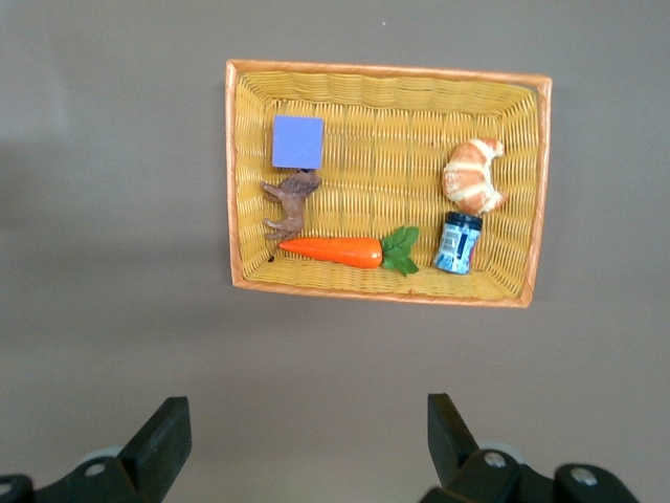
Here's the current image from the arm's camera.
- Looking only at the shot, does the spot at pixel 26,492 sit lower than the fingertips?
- yes
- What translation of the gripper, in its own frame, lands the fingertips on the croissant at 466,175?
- right 17.8 cm, up 11.7 cm and forward 36.5 cm
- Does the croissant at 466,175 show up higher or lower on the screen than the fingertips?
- higher
